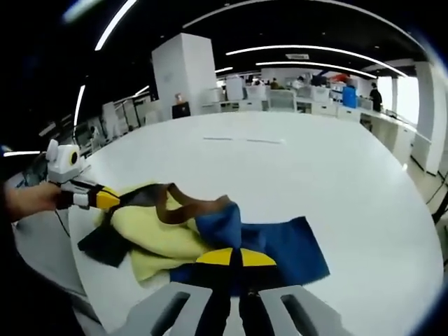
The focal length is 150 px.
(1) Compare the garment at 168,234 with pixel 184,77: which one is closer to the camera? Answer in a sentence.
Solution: In the depth comparison of the garment at 168,234 and pixel 184,77, the closer one is the garment at 168,234.
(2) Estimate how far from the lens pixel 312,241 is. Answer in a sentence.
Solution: Pixel 312,241 is at a depth of 15.1 cm.
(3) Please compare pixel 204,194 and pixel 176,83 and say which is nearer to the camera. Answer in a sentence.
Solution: In the depth comparison of pixel 204,194 and pixel 176,83, the closer one is pixel 204,194.
